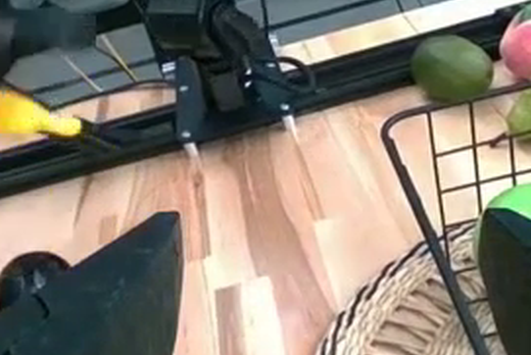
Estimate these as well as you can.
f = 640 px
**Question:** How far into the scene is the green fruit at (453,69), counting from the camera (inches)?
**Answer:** about 24 inches

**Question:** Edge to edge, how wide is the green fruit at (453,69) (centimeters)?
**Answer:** about 8 centimeters

